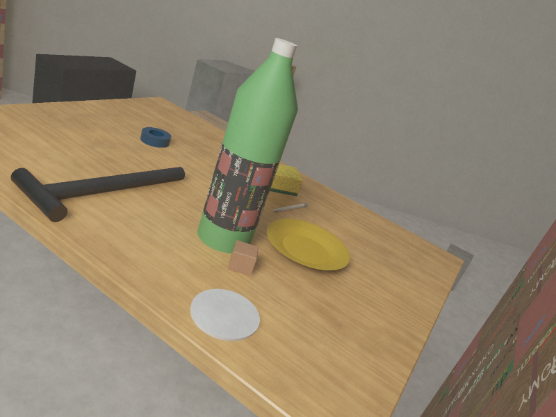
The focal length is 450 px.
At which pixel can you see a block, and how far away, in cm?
(243, 258), 64.4 cm

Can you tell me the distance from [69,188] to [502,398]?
0.638 metres

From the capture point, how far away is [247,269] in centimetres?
65.2

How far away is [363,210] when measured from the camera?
101.0cm

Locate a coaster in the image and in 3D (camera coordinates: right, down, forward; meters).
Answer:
(224, 315), at (-0.066, 0.132, 0.563)

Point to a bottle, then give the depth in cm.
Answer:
(251, 151), 61.6 cm

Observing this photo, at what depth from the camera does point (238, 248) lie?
0.651 m

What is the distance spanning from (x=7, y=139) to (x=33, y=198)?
22.3 centimetres

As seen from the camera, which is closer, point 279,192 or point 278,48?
point 278,48

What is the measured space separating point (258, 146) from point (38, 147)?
42.7 cm

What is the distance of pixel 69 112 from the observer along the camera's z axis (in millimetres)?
962

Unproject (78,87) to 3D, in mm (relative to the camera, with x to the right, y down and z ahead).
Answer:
(-947, -577, 2159)

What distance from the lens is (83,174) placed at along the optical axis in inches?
29.78

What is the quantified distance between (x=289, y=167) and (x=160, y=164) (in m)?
0.269

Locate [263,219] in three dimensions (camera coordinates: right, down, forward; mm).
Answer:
(-27, 21, 820)

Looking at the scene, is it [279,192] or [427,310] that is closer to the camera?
[427,310]

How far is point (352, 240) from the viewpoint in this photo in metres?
0.863

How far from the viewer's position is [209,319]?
54.8 centimetres

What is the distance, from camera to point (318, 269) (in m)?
0.701

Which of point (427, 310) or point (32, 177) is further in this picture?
point (427, 310)
